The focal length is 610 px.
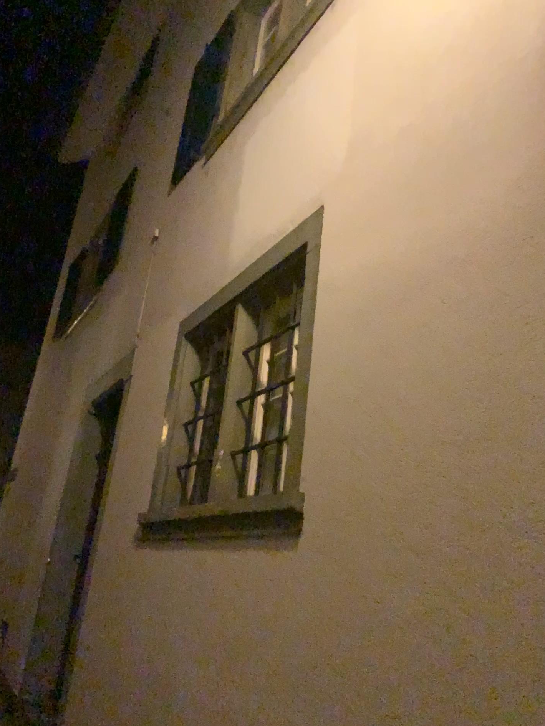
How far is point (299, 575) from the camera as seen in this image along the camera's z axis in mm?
2240

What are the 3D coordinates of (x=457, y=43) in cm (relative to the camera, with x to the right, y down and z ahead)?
(67, -116, 221)

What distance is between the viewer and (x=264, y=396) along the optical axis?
3.12 metres

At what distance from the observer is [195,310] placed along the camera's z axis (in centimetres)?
399

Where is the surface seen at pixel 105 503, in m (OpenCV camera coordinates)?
(-1.32, 1.11, 4.88)

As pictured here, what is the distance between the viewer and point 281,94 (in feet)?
12.4

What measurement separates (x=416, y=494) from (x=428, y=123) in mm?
1341

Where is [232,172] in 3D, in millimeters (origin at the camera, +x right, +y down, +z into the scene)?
(-279, -1334, 4283)

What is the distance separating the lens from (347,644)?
1.90m

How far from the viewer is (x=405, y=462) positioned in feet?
6.18

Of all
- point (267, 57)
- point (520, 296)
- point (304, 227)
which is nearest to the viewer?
point (520, 296)

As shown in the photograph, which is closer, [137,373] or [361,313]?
[361,313]

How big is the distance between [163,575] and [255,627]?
1100 mm

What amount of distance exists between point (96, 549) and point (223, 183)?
2.95m

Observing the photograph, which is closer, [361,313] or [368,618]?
[368,618]

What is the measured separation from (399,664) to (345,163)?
6.57 feet

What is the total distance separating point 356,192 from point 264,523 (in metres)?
1.43

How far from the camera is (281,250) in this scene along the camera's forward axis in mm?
3119

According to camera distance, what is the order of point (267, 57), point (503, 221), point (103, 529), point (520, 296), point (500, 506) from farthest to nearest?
point (103, 529)
point (267, 57)
point (503, 221)
point (520, 296)
point (500, 506)

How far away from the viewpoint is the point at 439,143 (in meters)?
2.14

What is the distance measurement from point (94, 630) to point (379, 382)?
3.24m

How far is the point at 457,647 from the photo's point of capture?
1537 millimetres

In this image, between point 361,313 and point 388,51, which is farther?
point 388,51
